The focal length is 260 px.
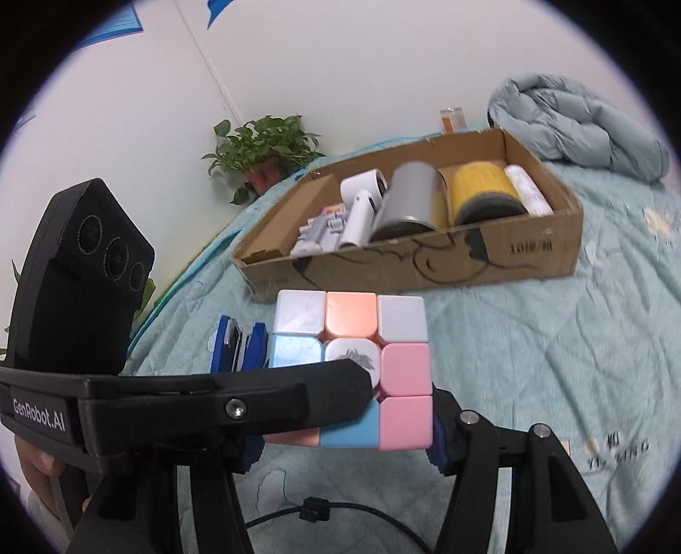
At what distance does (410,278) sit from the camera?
0.896 ft

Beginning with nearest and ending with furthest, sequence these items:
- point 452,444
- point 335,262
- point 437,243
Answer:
point 452,444
point 437,243
point 335,262

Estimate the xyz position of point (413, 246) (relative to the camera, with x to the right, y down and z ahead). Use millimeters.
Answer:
(68, -45, 242)

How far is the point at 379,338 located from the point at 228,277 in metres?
0.504

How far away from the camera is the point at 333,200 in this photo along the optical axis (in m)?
0.511

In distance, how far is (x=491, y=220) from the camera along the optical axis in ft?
0.678

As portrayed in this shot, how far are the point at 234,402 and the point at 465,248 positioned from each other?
23.0 centimetres

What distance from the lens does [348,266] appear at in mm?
285

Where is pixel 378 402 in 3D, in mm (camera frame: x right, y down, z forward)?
(13, 38, 87)

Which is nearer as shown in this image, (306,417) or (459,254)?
(306,417)

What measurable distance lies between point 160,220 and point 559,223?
3.423ft

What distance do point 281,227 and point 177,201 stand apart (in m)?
0.699

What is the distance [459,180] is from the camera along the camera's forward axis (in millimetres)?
258

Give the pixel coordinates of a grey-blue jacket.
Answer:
(575, 124)

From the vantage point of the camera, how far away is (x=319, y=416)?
7.3cm

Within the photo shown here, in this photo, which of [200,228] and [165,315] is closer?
[165,315]

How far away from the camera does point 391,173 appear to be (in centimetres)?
54.8

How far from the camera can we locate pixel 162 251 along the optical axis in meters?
0.768
